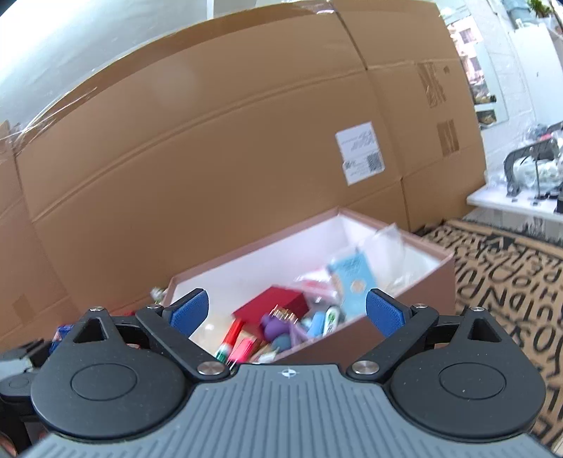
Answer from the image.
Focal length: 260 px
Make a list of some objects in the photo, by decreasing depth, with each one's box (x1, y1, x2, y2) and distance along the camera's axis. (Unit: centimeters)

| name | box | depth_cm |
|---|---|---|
| large brown cardboard sheet | [403, 146, 485, 230] | 50.7 |
| clear plastic bag | [484, 169, 507, 188] | 50.6 |
| open cardboard box | [164, 209, 455, 368] | 42.2 |
| large brown cardboard sheet | [16, 0, 482, 310] | 36.7 |
| clear plastic bag | [290, 268, 341, 305] | 34.7 |
| dark red box | [232, 286, 309, 340] | 32.5 |
| purple toy | [261, 315, 290, 342] | 28.7 |
| red marker | [215, 319, 244, 364] | 28.4 |

